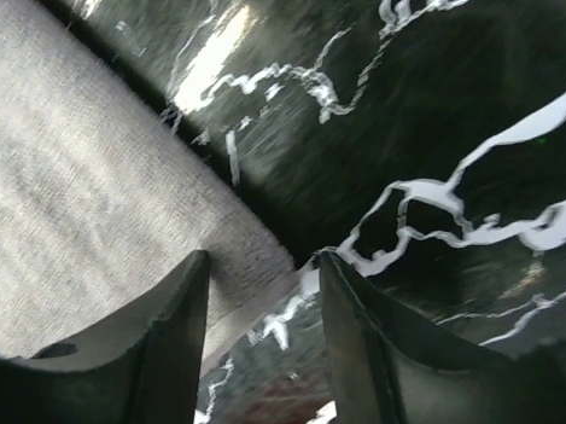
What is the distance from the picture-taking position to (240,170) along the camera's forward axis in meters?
0.155

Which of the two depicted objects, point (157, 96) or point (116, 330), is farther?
point (157, 96)

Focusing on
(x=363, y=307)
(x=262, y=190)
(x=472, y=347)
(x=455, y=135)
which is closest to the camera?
(x=472, y=347)

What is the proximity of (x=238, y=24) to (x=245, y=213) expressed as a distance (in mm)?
59

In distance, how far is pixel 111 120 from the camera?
0.511ft

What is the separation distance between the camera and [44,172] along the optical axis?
0.553 ft

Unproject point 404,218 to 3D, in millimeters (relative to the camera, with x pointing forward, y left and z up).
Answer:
(142, -36, -2)

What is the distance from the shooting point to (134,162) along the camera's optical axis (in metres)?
0.157

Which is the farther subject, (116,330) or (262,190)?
(262,190)

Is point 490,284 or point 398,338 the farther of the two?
point 490,284

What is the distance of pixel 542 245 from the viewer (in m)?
0.132

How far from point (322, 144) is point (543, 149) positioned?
60 millimetres

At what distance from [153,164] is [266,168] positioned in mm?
38

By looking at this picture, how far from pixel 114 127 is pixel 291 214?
0.217ft

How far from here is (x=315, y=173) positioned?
14.7cm

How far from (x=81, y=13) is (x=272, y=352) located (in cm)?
13.5

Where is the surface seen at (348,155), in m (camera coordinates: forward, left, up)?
(0.142, -0.019, 0.017)

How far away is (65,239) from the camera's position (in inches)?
6.88

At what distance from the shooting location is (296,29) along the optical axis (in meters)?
0.135

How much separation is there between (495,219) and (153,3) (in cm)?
12.2

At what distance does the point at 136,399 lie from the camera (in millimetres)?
65

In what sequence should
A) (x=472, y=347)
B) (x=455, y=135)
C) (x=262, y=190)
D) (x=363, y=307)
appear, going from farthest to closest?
(x=262, y=190), (x=455, y=135), (x=363, y=307), (x=472, y=347)

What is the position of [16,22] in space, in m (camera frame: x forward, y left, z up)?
(0.156, 0.092, 0.065)
